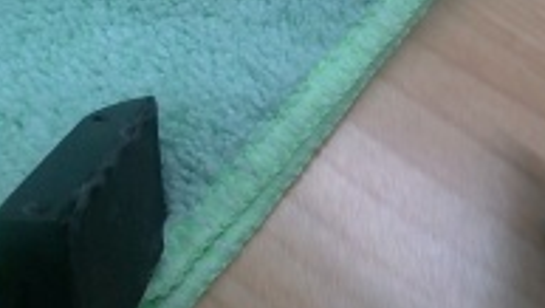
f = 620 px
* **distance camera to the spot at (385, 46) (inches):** 4.1
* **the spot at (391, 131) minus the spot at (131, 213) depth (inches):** 1.2
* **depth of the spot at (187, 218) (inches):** 3.6
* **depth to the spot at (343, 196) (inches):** 4.2
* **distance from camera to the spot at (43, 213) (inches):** 2.5
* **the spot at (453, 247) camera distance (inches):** 4.1
